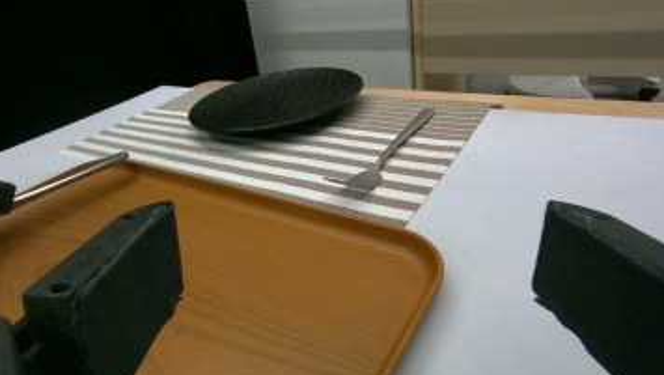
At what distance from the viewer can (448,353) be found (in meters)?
0.184

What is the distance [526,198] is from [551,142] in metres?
0.089

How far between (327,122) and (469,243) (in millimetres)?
238

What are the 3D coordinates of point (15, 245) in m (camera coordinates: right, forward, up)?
(-0.247, 0.307, -0.045)

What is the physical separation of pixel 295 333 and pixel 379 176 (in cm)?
15.8

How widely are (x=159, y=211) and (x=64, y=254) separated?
0.855 feet

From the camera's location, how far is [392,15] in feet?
4.729

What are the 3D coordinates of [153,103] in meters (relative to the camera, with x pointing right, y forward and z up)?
(-0.270, 0.605, 0.127)

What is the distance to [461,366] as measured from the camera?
0.585ft

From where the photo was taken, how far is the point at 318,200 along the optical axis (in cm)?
31.0

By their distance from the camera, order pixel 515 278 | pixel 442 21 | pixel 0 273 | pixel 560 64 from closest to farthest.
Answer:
pixel 515 278 → pixel 0 273 → pixel 560 64 → pixel 442 21

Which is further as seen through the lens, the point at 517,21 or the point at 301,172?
the point at 517,21

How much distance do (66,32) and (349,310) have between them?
1.160 meters

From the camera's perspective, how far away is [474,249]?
242mm

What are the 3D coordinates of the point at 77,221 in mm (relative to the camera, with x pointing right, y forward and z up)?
(-210, 326, -28)

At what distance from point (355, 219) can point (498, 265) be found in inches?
3.47

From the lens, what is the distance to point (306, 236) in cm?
26.9

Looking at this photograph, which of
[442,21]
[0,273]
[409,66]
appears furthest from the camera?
[409,66]

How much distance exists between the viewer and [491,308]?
203 mm

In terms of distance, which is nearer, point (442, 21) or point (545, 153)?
point (545, 153)

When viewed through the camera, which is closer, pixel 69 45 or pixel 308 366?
pixel 308 366

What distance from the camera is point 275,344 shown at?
19.7cm

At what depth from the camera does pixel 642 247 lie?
75 mm
